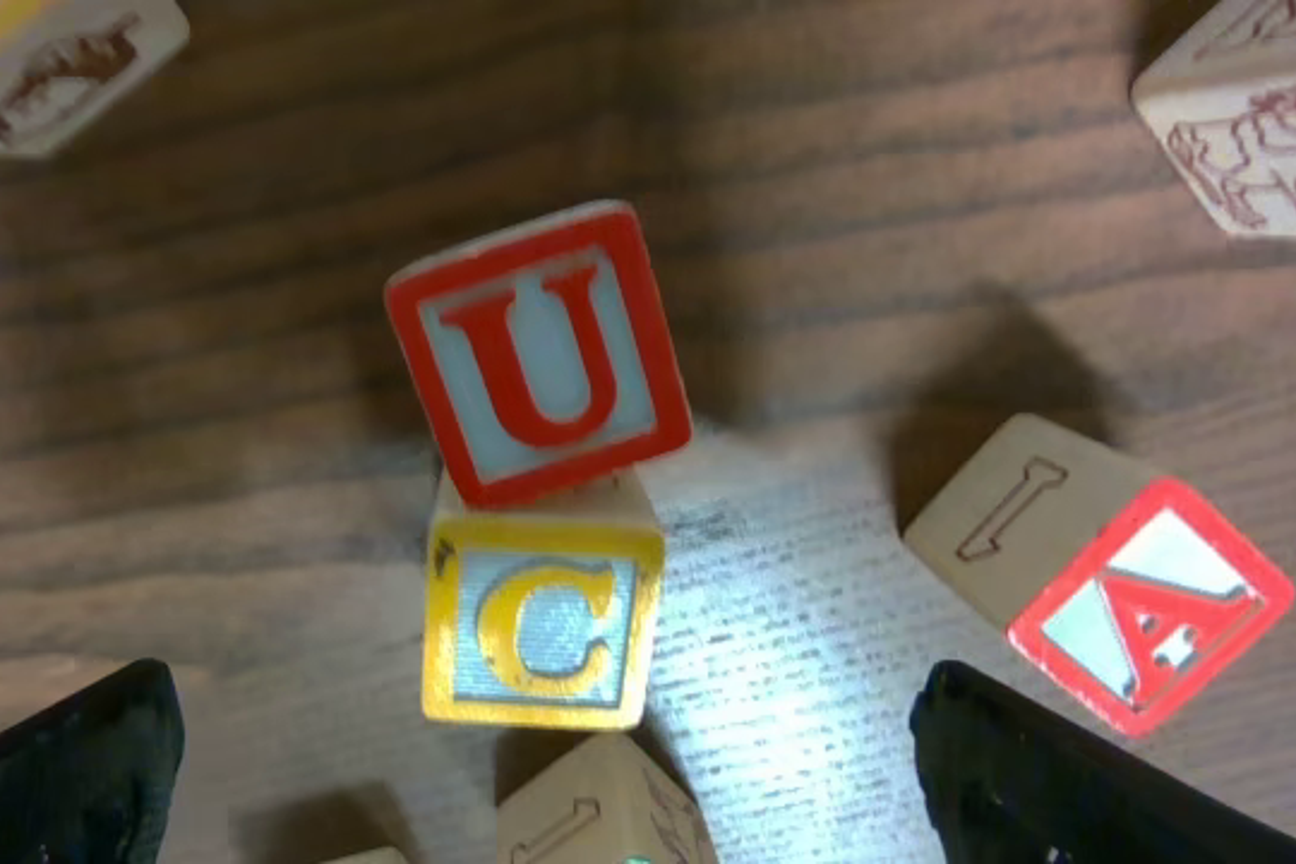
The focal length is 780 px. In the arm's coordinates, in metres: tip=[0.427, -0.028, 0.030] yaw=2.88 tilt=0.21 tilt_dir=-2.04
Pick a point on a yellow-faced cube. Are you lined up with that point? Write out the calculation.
Yellow-faced cube: pixel (543, 567)
Going straight down, the gripper lands at: (530, 676)
Offset right in the picture ≈ 0.002 m
Offset up in the picture ≈ 0.015 m
Picture right, in the arm's axes = (cos(yaw), sin(yaw)) = (cos(2.88), sin(2.88)) = (-0.966, 0.259)
Picture up, in the arm's axes = (-sin(yaw), cos(yaw)) = (-0.259, -0.966)
Move = offset right × picture right + offset up × picture up = 0.002 × (-0.966, 0.259) + 0.015 × (-0.259, -0.966) = (-0.006, -0.014) m
New position = tip + move = (0.427, -0.028) + (-0.006, -0.014) = (0.421, -0.042) m
Distance to move = √((-0.006)² + (-0.014)²) = 0.015 m
Lined up (within 0.02 m)? 0.015 < 0.02, so yes
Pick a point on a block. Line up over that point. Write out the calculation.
Block: pixel (1129, 591)
Going straight down, the gripper lands at: (530, 676)
Offset right in the picture ≈ 0.080 m
Offset up in the picture ≈ 0.011 m
Picture right, in the arm's axes = (cos(yaw), sin(yaw)) = (cos(2.88), sin(2.88)) = (-0.966, 0.259)
Picture up, in the arm's axes = (-sin(yaw), cos(yaw)) = (-0.259, -0.966)
Move = offset right × picture right + offset up × picture up = 0.080 × (-0.966, 0.259) + 0.011 × (-0.259, -0.966) = (-0.080, 0.010) m
New position = tip + move = (0.427, -0.028) + (-0.080, 0.010) = (0.347, -0.018) m
Distance to move = √((-0.080)² + 0.010²) = 0.081 m
Lined up to begin with (within 0.02 m)? 0.081 ≥ 0.02, so no
